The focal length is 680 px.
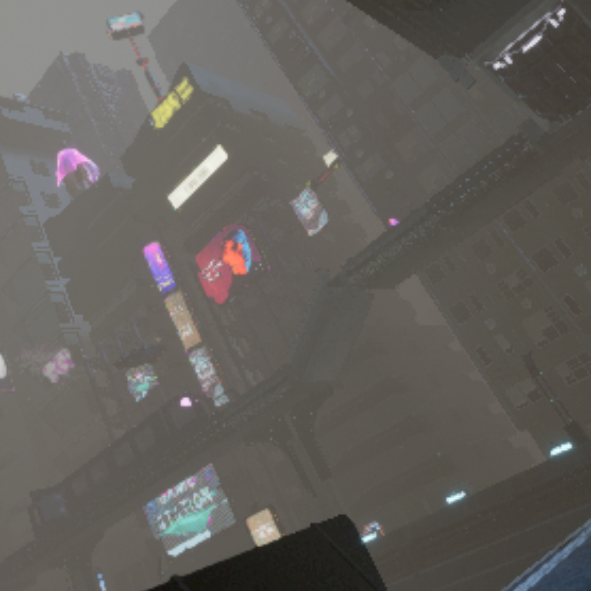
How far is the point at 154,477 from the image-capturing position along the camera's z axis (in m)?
49.6

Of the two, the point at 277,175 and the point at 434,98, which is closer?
the point at 434,98

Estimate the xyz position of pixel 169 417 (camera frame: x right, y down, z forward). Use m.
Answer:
(-9.30, 8.56, 48.51)

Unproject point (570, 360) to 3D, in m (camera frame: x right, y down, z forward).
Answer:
(15.78, 3.56, 45.33)

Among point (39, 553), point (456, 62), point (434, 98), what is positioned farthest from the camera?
point (39, 553)

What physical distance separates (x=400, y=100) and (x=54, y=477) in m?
57.5

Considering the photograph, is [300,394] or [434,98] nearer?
[300,394]

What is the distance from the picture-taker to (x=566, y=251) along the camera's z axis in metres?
44.0

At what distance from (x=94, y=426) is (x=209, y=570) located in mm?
65380

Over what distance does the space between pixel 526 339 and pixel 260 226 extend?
67.9 ft

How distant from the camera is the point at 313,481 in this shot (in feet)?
147

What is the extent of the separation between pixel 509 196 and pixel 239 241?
2329cm

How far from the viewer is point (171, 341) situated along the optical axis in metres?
65.5

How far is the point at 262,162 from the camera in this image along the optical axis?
61.4 metres

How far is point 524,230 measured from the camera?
4506cm

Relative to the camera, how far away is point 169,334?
66594 millimetres

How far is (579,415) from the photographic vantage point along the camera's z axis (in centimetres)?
4498

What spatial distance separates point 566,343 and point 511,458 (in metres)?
17.0

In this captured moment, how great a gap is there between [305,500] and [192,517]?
38.4 feet

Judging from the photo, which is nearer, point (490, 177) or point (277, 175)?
point (490, 177)

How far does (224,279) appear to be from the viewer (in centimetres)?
5685

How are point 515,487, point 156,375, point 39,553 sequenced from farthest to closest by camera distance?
1. point 156,375
2. point 39,553
3. point 515,487

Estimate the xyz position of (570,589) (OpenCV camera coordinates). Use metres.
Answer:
(4.91, 5.41, 14.64)
